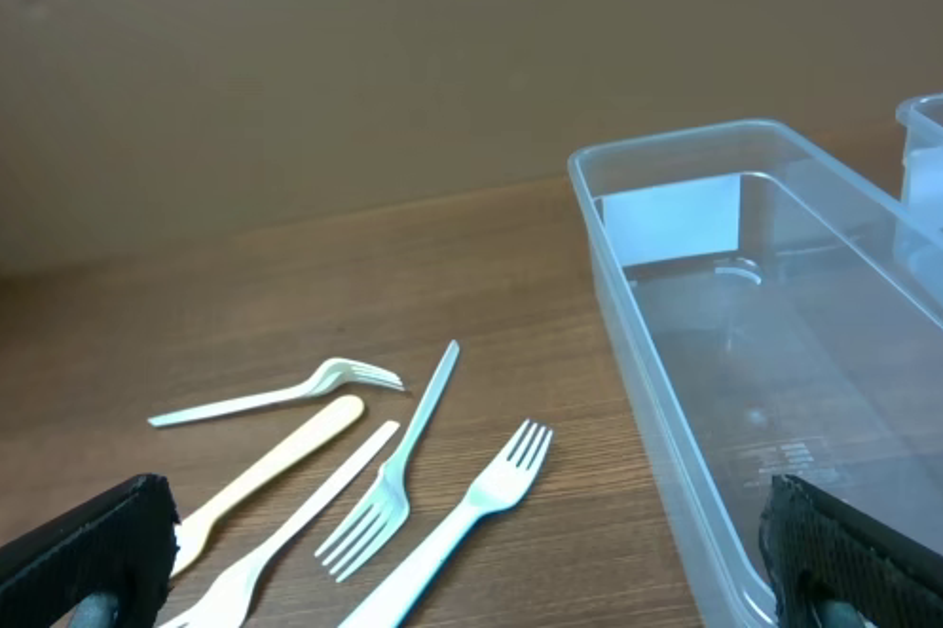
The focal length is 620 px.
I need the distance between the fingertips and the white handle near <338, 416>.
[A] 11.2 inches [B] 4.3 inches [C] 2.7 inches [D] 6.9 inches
A

